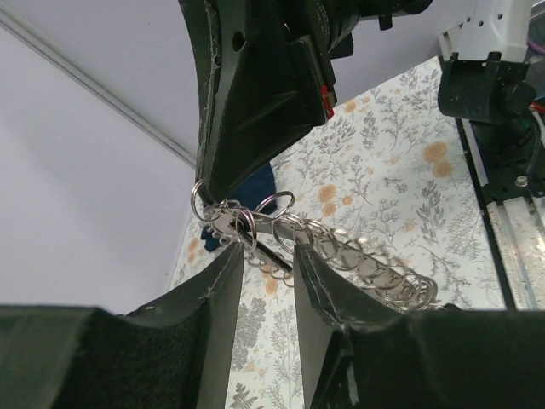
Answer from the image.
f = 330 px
Tell me the distance from the viewpoint to the point at x=67, y=118. Answer in mm. No need to be exact. Leave out the unit.
Answer:
782
Camera distance of the point at x=248, y=227? Answer in mm. No need to be exact. Leave out the unit.
Answer:
175
How long would a straight line from the point at x=67, y=118 to the point at x=385, y=394 be? Answer in mm. No need to be exact. Leave out the unit.
Answer:
929
Check if the point at x=25, y=177 is closer to camera than the point at x=284, y=315.
Answer:
No
Looking at this photo, what's the depth of the point at x=83, y=194? Answer in mm. No need to be exact. Leave out the unit.
Answer:
764
Of the point at x=385, y=394 and the point at x=322, y=73, which sits deeper in the scene?
Answer:
point at x=322, y=73
The point at x=248, y=227 to the point at x=322, y=73, how far? Answer in mm. No need to be exact. Leave out the unit.
Answer:
99
